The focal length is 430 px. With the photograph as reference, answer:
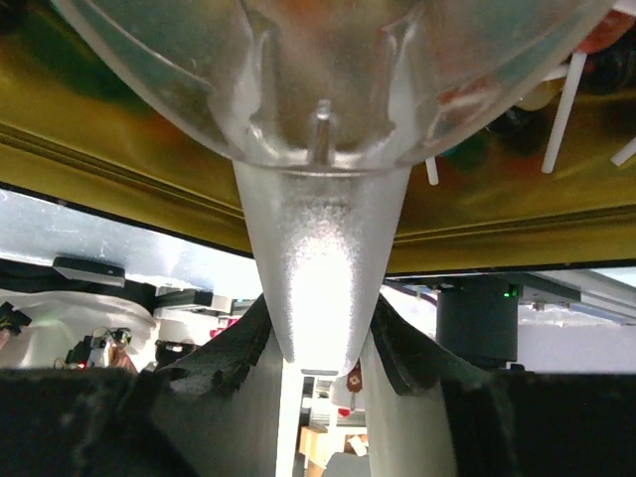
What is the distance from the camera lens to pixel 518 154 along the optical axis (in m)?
0.113

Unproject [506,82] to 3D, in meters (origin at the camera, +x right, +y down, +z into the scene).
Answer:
(0.023, -0.019, 0.051)

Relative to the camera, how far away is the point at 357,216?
64 mm

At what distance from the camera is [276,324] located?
3.97 inches

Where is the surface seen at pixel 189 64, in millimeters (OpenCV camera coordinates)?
(-15, -21, 52)

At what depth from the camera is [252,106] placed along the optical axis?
0.177 ft

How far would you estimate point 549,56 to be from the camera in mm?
48

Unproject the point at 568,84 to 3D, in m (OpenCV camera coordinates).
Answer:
(0.054, -0.033, 0.091)

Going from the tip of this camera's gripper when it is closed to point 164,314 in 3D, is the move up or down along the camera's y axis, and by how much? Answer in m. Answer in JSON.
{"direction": "down", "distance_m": 0.145}

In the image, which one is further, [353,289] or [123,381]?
[353,289]

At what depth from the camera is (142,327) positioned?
0.955 m

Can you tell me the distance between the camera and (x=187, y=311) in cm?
93.8

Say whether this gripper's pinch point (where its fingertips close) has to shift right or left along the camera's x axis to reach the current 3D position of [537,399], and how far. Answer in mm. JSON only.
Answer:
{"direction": "right", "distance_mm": 16}

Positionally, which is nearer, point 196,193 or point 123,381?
point 123,381

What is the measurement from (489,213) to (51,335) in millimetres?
990

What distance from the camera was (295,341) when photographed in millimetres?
106

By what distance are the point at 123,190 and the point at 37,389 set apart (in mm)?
78

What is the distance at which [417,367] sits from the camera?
3.01 inches

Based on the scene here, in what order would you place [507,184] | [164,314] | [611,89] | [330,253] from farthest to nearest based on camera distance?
1. [164,314]
2. [507,184]
3. [611,89]
4. [330,253]

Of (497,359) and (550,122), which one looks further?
(497,359)

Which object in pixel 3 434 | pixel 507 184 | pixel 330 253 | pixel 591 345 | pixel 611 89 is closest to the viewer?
pixel 3 434

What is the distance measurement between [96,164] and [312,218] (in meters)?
0.064

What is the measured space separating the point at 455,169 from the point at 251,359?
8.2 centimetres

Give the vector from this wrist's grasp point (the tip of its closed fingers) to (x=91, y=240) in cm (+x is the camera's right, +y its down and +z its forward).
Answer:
(-21.5, -1.6, 25.5)

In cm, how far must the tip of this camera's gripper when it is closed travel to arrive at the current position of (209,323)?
88.5

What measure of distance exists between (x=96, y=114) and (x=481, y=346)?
294mm

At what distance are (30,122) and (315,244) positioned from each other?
70 millimetres
